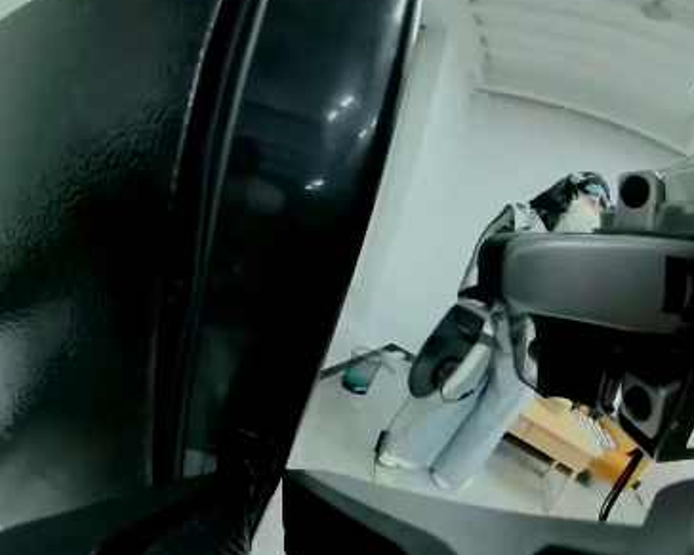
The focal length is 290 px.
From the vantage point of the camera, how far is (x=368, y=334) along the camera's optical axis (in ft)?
7.314

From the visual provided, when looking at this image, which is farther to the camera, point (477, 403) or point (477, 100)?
point (477, 100)

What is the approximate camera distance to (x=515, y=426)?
1.406 metres

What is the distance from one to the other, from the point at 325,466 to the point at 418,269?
1762 mm

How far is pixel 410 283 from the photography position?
252.3 centimetres

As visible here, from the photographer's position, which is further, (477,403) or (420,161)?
(420,161)

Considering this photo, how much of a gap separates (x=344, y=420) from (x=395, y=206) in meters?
1.424

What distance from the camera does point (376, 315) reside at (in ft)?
7.267

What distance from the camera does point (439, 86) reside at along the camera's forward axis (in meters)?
1.947

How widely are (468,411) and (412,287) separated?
1.426m

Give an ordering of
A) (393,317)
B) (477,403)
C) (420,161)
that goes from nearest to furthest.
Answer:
(477,403)
(420,161)
(393,317)

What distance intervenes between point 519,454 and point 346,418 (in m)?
1.341

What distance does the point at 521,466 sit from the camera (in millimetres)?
1639

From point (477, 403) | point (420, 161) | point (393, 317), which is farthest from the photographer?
point (393, 317)

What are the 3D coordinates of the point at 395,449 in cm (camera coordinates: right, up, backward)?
(26.2, -78.9, -122.8)

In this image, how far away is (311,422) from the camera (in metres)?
1.449

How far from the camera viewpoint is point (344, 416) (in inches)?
63.26

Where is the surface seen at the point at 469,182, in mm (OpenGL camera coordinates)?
(1161, 901, -2733)

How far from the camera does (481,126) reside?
267.2 cm

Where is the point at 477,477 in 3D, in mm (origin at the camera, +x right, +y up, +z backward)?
(802, -1077, -1389)

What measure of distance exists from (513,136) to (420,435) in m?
2.778

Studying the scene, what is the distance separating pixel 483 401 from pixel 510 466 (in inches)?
37.65
